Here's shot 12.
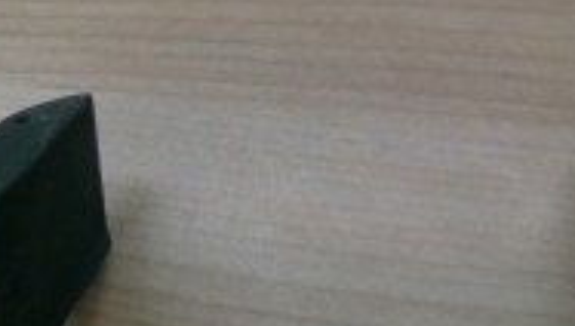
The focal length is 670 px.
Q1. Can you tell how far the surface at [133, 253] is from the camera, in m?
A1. 0.104 m

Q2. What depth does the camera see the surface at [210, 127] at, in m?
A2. 0.112 m

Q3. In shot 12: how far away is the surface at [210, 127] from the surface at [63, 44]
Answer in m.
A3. 0.032 m

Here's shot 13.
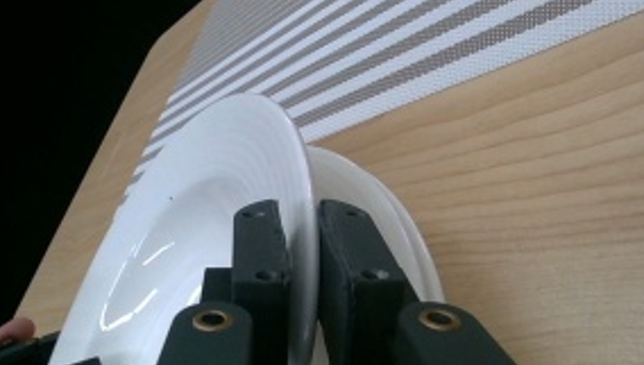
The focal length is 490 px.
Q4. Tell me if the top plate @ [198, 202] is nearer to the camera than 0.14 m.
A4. No

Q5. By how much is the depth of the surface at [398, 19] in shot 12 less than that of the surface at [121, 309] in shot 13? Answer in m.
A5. 0.111 m

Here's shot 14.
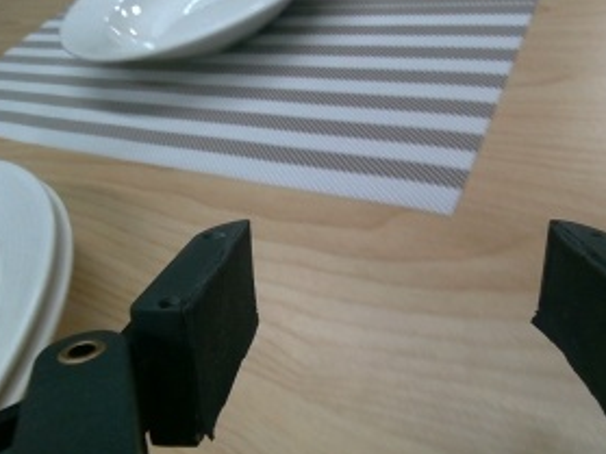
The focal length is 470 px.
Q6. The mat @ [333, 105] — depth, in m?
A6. 0.258 m

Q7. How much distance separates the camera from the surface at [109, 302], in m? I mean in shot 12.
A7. 0.102 m

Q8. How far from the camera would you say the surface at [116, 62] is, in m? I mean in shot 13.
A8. 1.332 m

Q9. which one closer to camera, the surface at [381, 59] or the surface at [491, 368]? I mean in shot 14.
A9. The surface at [491, 368]

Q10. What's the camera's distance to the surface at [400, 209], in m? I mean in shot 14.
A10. 0.198 m

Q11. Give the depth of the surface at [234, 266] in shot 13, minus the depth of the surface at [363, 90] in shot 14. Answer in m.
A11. -0.179 m

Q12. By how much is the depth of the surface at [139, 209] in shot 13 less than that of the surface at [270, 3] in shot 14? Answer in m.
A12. 0.052 m

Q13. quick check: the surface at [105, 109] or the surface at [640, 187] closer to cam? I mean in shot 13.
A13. The surface at [640, 187]

